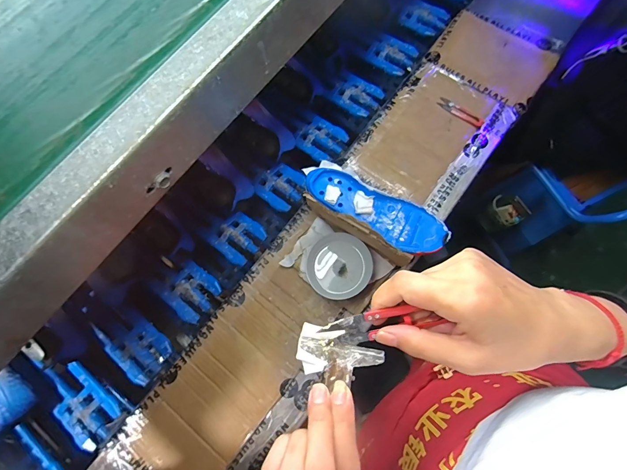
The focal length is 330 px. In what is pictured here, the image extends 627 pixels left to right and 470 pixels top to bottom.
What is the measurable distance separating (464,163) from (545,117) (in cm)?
31.9

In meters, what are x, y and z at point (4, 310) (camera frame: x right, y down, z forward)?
(-0.252, 0.061, 0.280)

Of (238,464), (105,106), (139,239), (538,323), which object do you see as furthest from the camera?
(139,239)

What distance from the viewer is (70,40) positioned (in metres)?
0.32

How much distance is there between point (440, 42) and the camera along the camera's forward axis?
745mm

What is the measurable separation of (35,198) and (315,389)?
0.870 feet

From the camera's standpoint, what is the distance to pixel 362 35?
0.78m

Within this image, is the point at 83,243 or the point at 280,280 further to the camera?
the point at 280,280

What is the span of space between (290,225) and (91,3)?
0.42 meters

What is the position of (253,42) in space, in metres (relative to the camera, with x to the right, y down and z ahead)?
(-0.058, -0.187, 0.320)

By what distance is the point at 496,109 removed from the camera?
0.68m

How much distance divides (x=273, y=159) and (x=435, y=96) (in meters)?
0.37

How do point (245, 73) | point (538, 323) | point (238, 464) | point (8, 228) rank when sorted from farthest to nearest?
point (238, 464) → point (245, 73) → point (8, 228) → point (538, 323)

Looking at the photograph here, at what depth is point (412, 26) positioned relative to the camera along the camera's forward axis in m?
0.81

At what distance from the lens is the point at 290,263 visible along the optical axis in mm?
612

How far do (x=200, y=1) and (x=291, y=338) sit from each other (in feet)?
1.62

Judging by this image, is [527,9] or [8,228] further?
[527,9]

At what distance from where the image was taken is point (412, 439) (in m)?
0.38

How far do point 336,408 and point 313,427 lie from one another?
0.76 inches

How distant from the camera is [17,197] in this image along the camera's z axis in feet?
0.89

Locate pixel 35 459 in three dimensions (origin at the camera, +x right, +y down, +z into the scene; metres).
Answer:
(-0.500, 0.404, 0.623)

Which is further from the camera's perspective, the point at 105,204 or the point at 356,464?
the point at 105,204

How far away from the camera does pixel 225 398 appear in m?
0.58
